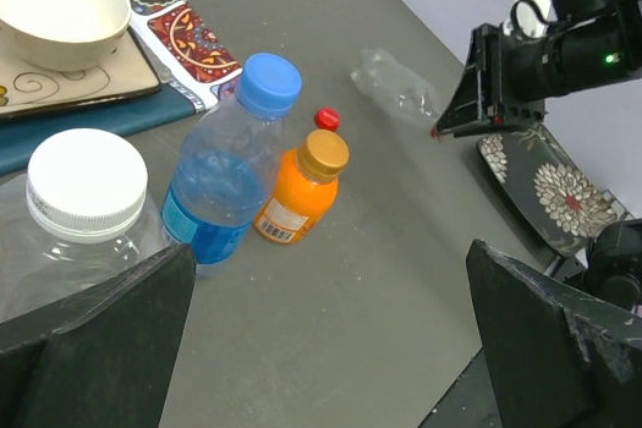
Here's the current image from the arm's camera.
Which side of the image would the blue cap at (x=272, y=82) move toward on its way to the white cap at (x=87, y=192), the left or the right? Left.
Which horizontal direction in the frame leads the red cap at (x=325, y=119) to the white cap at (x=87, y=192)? Left.
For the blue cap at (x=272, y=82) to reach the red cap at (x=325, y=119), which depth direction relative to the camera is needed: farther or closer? Farther.
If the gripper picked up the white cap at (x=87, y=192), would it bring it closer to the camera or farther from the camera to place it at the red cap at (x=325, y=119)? Farther.
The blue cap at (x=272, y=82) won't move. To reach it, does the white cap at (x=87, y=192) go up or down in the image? Up.
